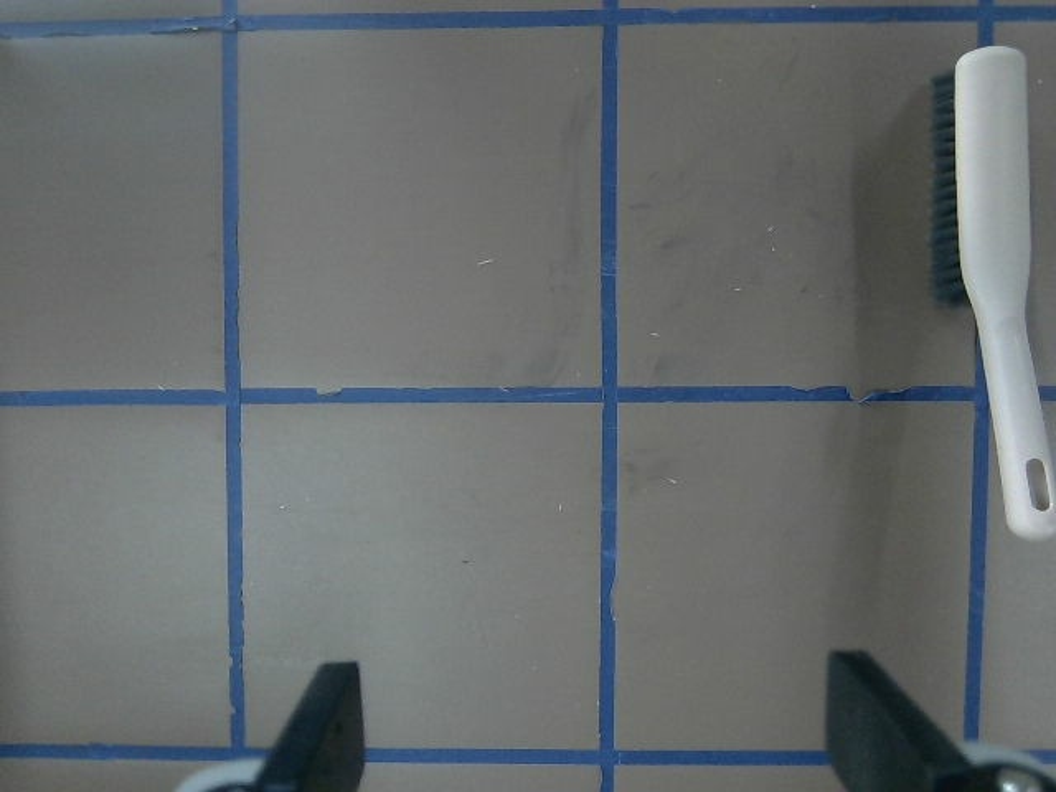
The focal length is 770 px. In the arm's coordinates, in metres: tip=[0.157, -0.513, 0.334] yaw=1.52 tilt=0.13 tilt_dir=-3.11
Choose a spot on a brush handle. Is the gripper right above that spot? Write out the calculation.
Brush handle: at (992, 73)
Where the gripper would land: (561, 499)
Error right in the image ≈ 0.245 m
Error up in the image ≈ 0.241 m
Image right, in the arm's axes = (cos(yaw), sin(yaw)) = (cos(1.52), sin(1.52)) = (0.051, 0.999)
Image up, in the arm's axes = (-sin(yaw), cos(yaw)) = (-0.999, 0.051)
Move = error right × image right + error up × image up = 0.245 × (0.051, 0.999) + 0.241 × (-0.999, 0.051) = (-0.228, 0.257) m
Target = tip + move = (0.157, -0.513) + (-0.228, 0.257) = (-0.071, -0.256) m
Distance to move = √((-0.228)² + 0.257²) = 0.344 m
Lined up (within 0.02 m)? 0.344 ≥ 0.02, so no
